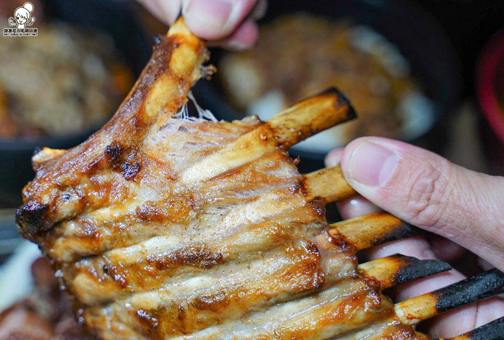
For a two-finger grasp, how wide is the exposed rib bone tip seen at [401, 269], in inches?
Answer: 0.3 inches
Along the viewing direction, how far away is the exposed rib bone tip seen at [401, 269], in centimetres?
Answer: 15.4 centimetres
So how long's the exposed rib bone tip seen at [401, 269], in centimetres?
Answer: 2.9 centimetres
